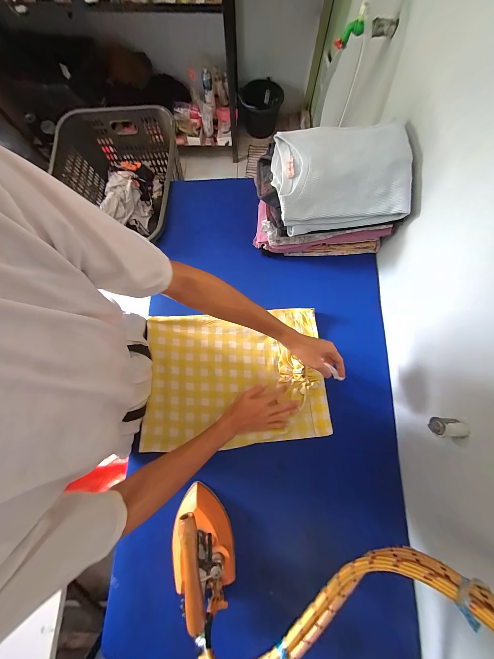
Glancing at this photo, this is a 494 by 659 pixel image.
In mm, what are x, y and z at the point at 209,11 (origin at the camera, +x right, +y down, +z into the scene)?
(-168, -1422, 993)

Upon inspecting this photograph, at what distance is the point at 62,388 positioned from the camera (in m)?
0.227

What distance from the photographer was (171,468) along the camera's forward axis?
375 millimetres

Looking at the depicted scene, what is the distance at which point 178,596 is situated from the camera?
457 millimetres

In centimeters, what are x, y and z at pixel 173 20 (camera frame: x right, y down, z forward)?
(-35.7, -149.8, 107.7)

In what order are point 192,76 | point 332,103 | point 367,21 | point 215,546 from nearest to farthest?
1. point 215,546
2. point 367,21
3. point 332,103
4. point 192,76

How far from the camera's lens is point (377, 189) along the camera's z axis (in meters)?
0.499

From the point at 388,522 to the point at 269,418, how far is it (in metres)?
0.310

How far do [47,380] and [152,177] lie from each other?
1.031m

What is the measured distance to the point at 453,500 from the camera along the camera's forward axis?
40.7 cm

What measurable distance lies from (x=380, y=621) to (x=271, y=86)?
263.4 centimetres

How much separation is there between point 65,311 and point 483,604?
52.9 centimetres

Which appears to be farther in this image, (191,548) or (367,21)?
(367,21)

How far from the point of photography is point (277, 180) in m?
0.530

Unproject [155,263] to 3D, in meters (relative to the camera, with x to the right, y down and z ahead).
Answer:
(-0.125, -0.089, 0.301)

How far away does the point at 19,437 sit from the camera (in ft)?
0.606

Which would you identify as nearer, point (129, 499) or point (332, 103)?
point (129, 499)

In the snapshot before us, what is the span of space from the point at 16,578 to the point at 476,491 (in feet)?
2.103

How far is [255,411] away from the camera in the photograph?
508mm

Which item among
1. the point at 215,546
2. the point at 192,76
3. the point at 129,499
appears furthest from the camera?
the point at 192,76

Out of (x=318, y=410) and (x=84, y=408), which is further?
(x=318, y=410)

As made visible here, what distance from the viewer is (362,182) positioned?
1.650 ft

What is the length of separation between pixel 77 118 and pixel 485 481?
5.157ft
